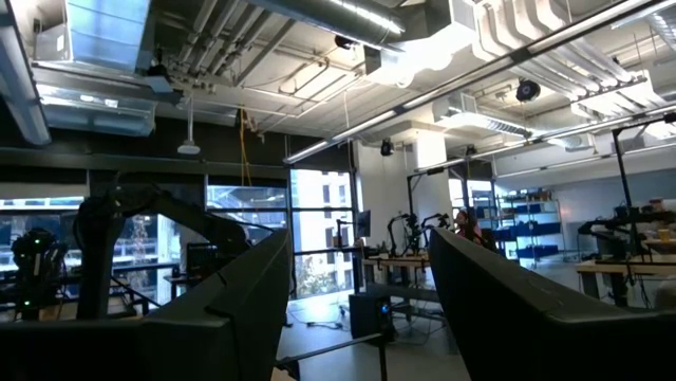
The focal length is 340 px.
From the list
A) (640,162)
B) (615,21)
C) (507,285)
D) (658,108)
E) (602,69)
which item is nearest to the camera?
(507,285)

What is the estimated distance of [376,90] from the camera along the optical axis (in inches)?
148.15

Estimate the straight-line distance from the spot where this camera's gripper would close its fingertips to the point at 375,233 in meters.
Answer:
4.636

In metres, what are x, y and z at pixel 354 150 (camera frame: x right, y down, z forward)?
(0.262, -0.544, 4.858)

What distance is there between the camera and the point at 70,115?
3326 millimetres

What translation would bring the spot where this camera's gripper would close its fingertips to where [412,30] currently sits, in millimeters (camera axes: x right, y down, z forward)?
(511, -1100, 2220)

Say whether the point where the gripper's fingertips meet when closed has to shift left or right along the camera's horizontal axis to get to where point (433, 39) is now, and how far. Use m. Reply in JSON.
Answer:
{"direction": "right", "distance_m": 0.648}

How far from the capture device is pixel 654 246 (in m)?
2.471

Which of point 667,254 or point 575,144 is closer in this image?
point 667,254

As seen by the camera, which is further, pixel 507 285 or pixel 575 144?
pixel 575 144

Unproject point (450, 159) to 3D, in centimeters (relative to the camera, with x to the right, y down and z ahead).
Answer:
(159.3, -42.0, 477.4)

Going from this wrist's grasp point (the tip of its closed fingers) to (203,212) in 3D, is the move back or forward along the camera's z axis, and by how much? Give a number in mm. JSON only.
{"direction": "forward", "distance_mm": 553}

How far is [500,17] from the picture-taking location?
2.468 m

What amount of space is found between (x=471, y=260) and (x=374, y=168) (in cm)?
479.1

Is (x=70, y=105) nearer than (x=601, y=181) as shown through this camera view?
Yes

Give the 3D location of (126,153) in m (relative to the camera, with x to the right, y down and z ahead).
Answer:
(-2.335, -0.396, 3.811)

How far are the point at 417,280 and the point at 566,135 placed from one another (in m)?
2.633

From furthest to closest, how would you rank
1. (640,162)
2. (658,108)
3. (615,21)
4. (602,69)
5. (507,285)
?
(640,162)
(658,108)
(602,69)
(615,21)
(507,285)

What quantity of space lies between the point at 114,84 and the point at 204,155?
4.759 feet

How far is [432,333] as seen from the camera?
3363 millimetres

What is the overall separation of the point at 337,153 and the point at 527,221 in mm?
2645

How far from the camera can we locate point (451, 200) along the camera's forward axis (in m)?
4.646

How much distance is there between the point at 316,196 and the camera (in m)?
4.771

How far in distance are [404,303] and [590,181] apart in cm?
276.7

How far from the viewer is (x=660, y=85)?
131.52 inches

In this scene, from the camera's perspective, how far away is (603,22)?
7.550 ft

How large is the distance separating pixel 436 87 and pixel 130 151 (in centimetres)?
337.3
